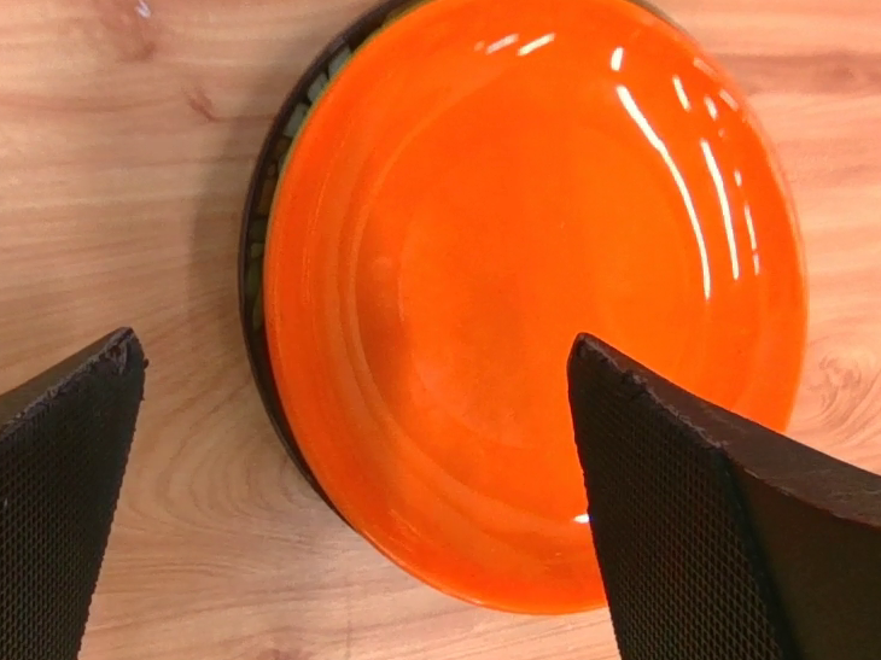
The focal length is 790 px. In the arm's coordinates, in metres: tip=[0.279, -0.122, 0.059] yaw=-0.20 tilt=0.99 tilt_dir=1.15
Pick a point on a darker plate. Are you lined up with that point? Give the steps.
Darker plate: at (260, 226)
Where the gripper would land if lowered vertically: (317, 345)
Gap right in the picture ≈ -0.013 m
Gap up in the picture ≈ 0.026 m
Picture right, in the arm's axes = (cos(yaw), sin(yaw)) = (cos(-0.20), sin(-0.20)) = (0.980, -0.199)
Picture up, in the arm's axes = (-sin(yaw), cos(yaw)) = (0.199, 0.980)
Move = gap right * picture right + gap up * picture up = -0.013 * (0.980, -0.199) + 0.026 * (0.199, 0.980) = (-0.008, 0.028) m
Goal = tip + move = (0.279, -0.122) + (-0.008, 0.028) = (0.271, -0.094) m
Distance to move = sqrt((-0.008)^2 + 0.028^2) = 0.029 m
Lined up (within 0.02 m)? 0.029 >= 0.02, so no
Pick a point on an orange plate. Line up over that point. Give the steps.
Orange plate: at (535, 280)
Where the gripper would land if lowered vertically: (317, 345)
Gap right in the picture ≈ 0.064 m
Gap up in the picture ≈ 0.016 m
Picture right, in the arm's axes = (cos(yaw), sin(yaw)) = (cos(-0.20), sin(-0.20)) = (0.980, -0.199)
Picture up, in the arm's axes = (-sin(yaw), cos(yaw)) = (0.199, 0.980)
Move = gap right * picture right + gap up * picture up = 0.064 * (0.980, -0.199) + 0.016 * (0.199, 0.980) = (0.066, 0.003) m
Goal = tip + move = (0.279, -0.122) + (0.066, 0.003) = (0.345, -0.119) m
Distance to move = sqrt(0.066^2 + 0.003^2) = 0.066 m
Already lined up (within 0.02 m)? 0.066 >= 0.02, so no
